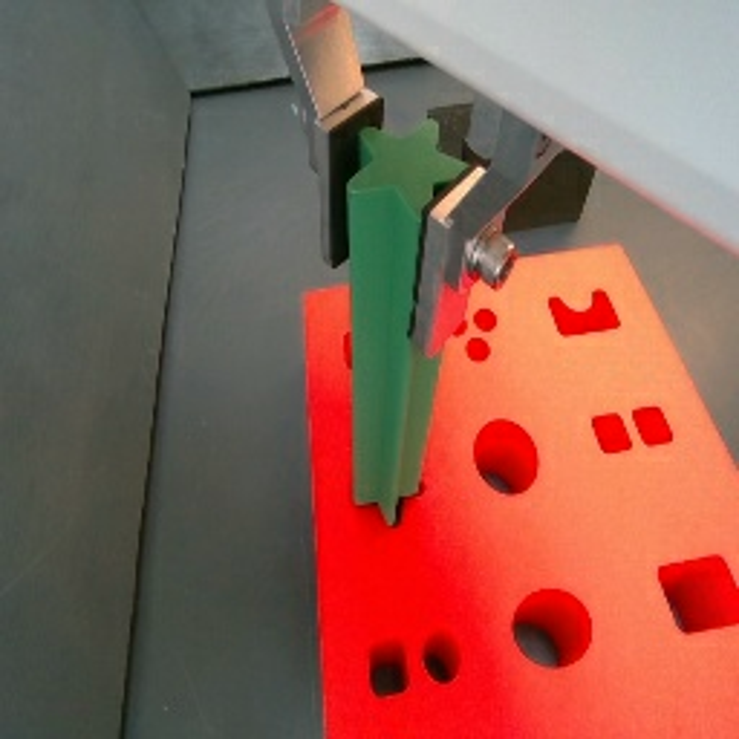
how far is point [547, 304] from point [420, 316] in real life

Approx. 0.200 metres.

Camera distance of point [555, 180]?

Approx. 0.372 metres.

Tell me by how much point [547, 304] is farther from the camera than point [674, 547].

Approx. 0.072 metres.

Point [64, 33] or point [495, 330]: which one is farther away from the camera?

Point [64, 33].

Find the distance between point [183, 241] and the camera.

Approx. 0.408 metres.

Does point [420, 316] lie beyond 0.2 metres of the camera? Yes or no?

No.

